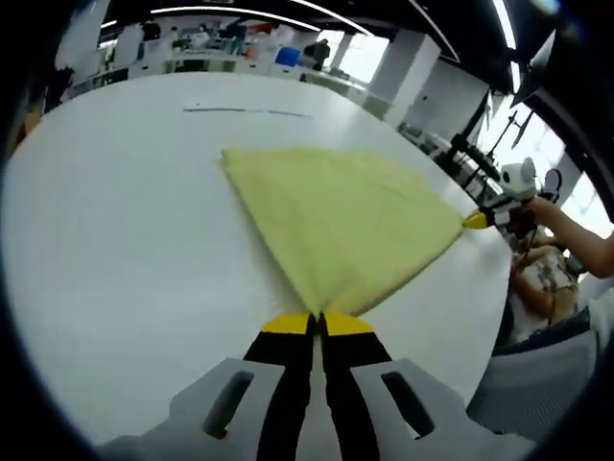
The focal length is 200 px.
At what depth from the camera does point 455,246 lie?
26.7 centimetres

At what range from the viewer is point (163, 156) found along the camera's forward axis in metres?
0.187

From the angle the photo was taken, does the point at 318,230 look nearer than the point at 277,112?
Yes

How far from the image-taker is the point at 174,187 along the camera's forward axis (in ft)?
0.536

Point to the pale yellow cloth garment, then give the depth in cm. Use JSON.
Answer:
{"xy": [342, 221], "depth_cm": 20.1}

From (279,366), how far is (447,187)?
22.60 inches

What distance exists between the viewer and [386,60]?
3.073 meters

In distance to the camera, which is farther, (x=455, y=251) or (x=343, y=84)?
(x=343, y=84)

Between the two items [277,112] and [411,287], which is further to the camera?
[277,112]

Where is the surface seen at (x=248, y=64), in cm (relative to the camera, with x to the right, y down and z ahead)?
(-71.0, -171.2, 156.3)

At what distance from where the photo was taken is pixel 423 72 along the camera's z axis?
2.894m

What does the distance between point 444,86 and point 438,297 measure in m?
5.069

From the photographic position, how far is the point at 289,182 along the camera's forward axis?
21.7cm

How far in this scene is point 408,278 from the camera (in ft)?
0.602

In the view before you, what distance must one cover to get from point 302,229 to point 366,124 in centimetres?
56.4

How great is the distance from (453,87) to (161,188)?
16.856 ft

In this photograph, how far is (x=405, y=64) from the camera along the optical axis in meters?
2.788

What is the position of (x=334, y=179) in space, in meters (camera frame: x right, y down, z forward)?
(0.023, -0.060, 0.253)
